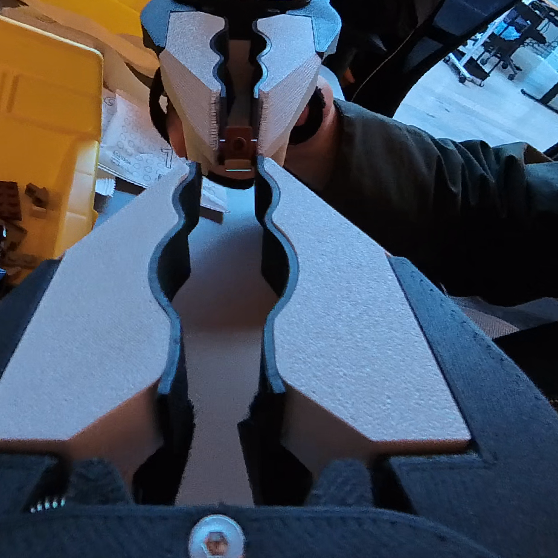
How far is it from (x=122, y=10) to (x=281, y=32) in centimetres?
28.5

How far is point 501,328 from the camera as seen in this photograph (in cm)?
50.7

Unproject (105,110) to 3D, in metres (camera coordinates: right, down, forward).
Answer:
(-0.137, -0.134, 0.354)

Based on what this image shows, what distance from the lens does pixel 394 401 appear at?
0.074 metres

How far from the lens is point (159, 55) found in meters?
0.178

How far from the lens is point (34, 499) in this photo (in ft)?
0.199

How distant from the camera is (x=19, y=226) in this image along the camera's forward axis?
0.268m

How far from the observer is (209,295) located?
32.6 centimetres

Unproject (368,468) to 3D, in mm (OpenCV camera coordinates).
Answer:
(11, 23, 69)

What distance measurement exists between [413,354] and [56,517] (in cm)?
5.3

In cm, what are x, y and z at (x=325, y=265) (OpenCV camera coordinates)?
(0.8, -0.4, 9.5)

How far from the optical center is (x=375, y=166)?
1.247 feet

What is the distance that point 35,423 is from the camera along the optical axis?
0.067 meters

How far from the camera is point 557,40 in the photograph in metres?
4.922

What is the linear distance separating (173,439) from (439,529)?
0.703 ft
